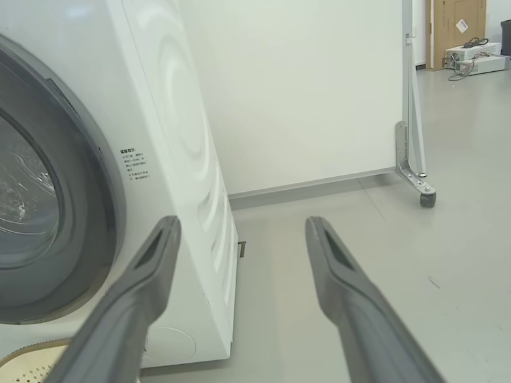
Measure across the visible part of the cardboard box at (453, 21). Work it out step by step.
Physical span ≈ 52.6 cm
Edges: (425, 21), (485, 21)
Span in pixels = 485 − 425 = 60 px
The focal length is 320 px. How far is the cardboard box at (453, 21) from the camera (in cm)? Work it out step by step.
Distance = focal length × physical span / span in pixels = 320 × 52.6 / 60 = 280.5 cm
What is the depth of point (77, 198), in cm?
43.7
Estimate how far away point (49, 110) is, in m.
0.378
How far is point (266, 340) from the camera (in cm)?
65.7
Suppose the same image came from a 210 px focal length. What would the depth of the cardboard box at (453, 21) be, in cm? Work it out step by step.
Distance = focal length × physical span / span in pixels = 210 × 52.6 / 60 = 184.1 cm
